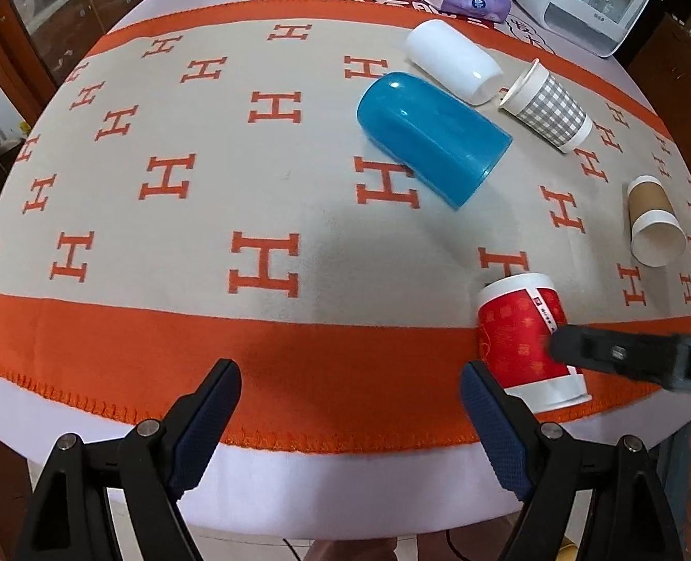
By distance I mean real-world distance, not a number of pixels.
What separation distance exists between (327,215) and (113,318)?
0.17 meters

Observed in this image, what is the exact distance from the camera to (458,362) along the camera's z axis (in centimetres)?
18.8

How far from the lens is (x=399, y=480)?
163 millimetres

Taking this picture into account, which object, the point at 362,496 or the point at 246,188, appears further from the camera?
the point at 246,188

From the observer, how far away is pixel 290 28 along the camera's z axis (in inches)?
11.29

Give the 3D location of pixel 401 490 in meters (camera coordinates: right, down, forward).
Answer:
(0.034, 0.128, 0.161)

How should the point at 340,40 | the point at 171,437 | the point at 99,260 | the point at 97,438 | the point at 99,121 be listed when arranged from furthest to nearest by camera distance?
the point at 340,40
the point at 99,121
the point at 99,260
the point at 97,438
the point at 171,437

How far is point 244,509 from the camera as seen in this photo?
14.9 centimetres

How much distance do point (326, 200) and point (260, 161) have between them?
6.1 cm

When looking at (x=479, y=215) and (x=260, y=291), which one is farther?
(x=479, y=215)

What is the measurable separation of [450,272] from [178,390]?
0.19 m

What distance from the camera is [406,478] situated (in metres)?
0.16

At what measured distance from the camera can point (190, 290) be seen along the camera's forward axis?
0.19m

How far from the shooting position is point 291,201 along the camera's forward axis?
21.2 centimetres

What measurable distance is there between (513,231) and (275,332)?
0.621 feet

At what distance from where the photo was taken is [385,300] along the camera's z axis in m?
0.20

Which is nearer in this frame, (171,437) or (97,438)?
(171,437)

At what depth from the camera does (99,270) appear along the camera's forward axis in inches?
7.23

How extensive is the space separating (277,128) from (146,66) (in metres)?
0.22

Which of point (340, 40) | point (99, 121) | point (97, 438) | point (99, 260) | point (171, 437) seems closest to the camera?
point (171, 437)

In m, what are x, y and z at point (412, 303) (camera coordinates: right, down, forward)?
(0.042, 0.015, 0.197)

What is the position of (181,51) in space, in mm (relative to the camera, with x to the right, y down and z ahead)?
(-193, -270, 266)

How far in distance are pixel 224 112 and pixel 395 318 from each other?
0.722 ft
